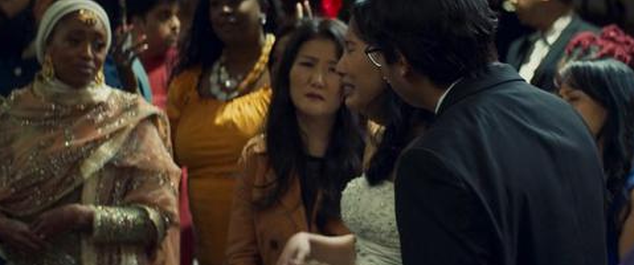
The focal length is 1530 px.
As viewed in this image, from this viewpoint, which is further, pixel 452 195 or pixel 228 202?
pixel 228 202

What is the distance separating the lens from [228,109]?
5.00 meters

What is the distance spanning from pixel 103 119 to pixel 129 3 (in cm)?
222

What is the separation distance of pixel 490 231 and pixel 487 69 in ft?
1.01

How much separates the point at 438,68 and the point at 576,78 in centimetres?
164

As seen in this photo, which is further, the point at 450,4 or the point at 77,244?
the point at 77,244

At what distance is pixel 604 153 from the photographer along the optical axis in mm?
3863

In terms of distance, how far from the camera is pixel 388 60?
244cm

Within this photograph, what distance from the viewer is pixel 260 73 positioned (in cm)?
511

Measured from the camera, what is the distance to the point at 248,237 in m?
4.22

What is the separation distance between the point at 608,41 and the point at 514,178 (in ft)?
9.73

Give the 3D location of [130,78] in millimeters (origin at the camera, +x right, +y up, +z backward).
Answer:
(-633, 182, -5171)

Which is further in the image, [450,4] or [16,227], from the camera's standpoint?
[16,227]

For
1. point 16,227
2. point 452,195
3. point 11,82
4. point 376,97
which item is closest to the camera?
point 452,195

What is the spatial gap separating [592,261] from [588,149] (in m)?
0.18

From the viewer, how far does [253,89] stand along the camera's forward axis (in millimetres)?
5099

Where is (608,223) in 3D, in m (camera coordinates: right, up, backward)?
(0.72, -0.22, -3.80)

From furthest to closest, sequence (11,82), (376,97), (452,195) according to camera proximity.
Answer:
(11,82), (376,97), (452,195)

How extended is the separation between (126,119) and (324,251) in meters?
1.03

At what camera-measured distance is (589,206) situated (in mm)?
2458

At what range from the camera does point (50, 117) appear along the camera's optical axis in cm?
428

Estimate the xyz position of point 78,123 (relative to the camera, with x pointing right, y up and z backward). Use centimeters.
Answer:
(-67, 2, -428)

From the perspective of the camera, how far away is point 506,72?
2.47m
